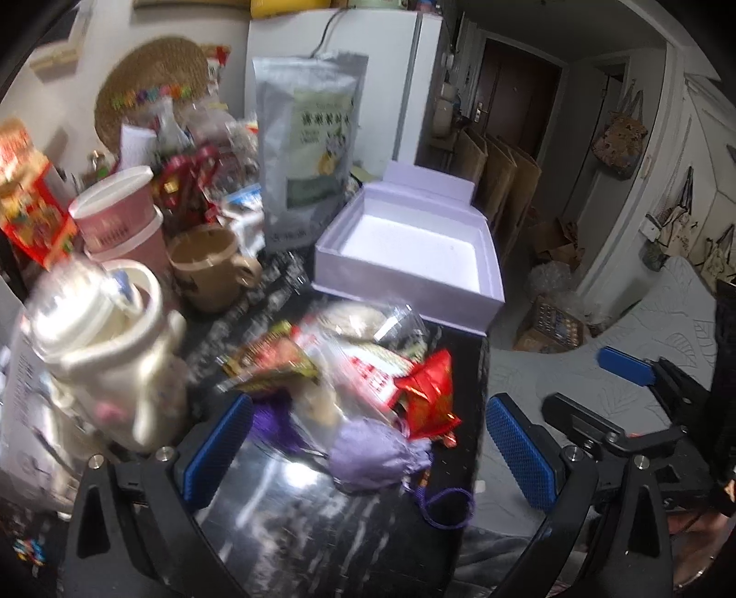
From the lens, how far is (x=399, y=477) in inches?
7.42

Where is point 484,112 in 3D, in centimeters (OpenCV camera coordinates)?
(134.8, -228.9, 244.5)

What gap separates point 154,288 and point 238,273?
137mm

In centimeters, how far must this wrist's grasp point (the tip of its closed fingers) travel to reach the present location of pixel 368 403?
9.6

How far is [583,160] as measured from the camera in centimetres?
170.2

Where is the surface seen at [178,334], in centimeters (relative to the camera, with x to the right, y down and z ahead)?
(-13.6, 1.7, 17.1)

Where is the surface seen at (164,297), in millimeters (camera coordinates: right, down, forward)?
(-201, -14, 228)

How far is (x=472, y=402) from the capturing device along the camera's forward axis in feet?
0.86

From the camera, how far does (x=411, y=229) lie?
47.5 centimetres

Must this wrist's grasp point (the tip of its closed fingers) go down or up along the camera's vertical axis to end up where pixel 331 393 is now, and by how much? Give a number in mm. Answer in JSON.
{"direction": "down", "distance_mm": 28}

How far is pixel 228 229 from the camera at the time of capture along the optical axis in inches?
11.35

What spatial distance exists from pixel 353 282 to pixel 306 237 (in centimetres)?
13.3

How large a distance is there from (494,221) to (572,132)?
256.8 centimetres

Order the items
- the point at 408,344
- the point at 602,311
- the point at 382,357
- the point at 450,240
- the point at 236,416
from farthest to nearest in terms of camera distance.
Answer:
the point at 602,311 > the point at 450,240 > the point at 408,344 > the point at 382,357 > the point at 236,416

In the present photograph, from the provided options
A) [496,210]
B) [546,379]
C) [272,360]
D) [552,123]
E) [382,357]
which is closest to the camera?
[272,360]

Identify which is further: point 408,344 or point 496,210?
point 496,210

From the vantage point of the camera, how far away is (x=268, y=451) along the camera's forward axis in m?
0.20

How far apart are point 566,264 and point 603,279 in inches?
9.86

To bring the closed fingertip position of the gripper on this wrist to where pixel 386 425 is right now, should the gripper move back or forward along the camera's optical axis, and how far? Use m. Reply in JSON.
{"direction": "forward", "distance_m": 0.062}

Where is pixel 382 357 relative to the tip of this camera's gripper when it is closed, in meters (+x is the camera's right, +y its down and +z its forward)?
(0.014, 0.007, 0.125)

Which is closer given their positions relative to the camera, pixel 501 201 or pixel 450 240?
pixel 450 240

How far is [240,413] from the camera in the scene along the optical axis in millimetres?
96

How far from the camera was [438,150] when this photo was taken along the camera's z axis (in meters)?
1.12

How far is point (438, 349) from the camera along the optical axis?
304 millimetres

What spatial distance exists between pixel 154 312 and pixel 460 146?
3.471 ft

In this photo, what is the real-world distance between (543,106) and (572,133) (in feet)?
2.02

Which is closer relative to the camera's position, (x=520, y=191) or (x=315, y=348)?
(x=315, y=348)
